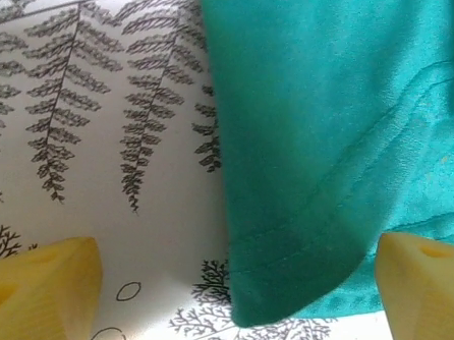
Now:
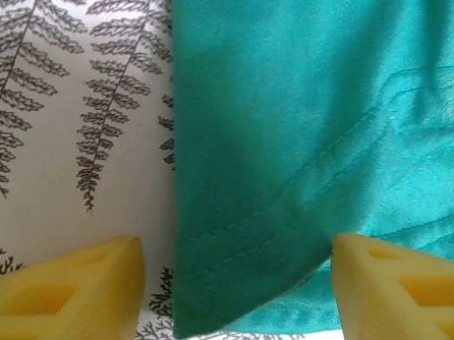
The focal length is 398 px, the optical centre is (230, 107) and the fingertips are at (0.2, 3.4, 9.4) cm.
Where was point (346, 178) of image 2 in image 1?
[374, 172]
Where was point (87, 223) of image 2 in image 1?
[134, 223]
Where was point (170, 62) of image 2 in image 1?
[201, 72]
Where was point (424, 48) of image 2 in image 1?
out of view
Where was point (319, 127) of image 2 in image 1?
[346, 126]
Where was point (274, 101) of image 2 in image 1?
[303, 104]
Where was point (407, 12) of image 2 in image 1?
[434, 6]
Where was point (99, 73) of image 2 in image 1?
[136, 88]
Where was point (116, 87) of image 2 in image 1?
[152, 99]
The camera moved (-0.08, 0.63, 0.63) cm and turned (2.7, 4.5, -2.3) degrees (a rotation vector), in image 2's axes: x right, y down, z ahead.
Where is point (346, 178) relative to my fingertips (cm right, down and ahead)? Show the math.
In image 1: (374, 172)
Lens distortion: small
Without the rotation = (374, 172) rotated by (-2.7, -4.5, 2.3) degrees = (338, 195)
Shift in y = 195 − 178 = 17 px
Pixels from centre = 195 − 107 = 88 px
Depth = (focal length × move down − pixels from centre × move ahead) ÷ shift = (398 × 0.63 − 88 × 0.63) ÷ 17 = (250.74 − 55.44) ÷ 17 = 195.3 ÷ 17 = 11.5 cm
Right of the camera = (x − centre x) × depth ÷ focal length = (346 − 230) × 11.5 ÷ 398 = 3.4 cm
Down from the camera = (y − centre y) × depth ÷ focal length = (178 − 107) × 11.5 ÷ 398 = 2.1 cm
From the fingertips = (right, down, depth) − fingertips = (3.4, 2.1, 11.5) − (0.2, 3.4, 9.4) = (3.2, -1.3, 2.1) cm
Would the fingertips close on that exact spot? no
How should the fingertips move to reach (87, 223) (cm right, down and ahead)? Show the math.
In image 1: (134, 223)
Lens distortion: small
Without the rotation = (134, 223) rotated by (-2.7, -4.5, 2.3) degrees = (93, 242)
Shift in y = 242 − 223 = 19 px
Pixels from centre = 242 − 107 = 135 px
Depth = (focal length × move down − pixels from centre × move ahead) ÷ shift = (398 × 0.63 − 135 × 0.63) ÷ 19 = (250.74 − 85.05) ÷ 19 = 165.69 ÷ 19 = 8.7 cm
Right of the camera = (x − centre x) × depth ÷ focal length = (87 − 230) × 8.7 ÷ 398 = -3.1 cm
Down from the camera = (y − centre y) × depth ÷ focal length = (223 − 107) × 8.7 ÷ 398 = 2.5 cm
From the fingertips = (right, down, depth) − fingertips = (-3.1, 2.5, 8.7) − (0.2, 3.4, 9.4) = (-3.3, -0.9, -0.7) cm
Would the fingertips close on that exact spot? maybe
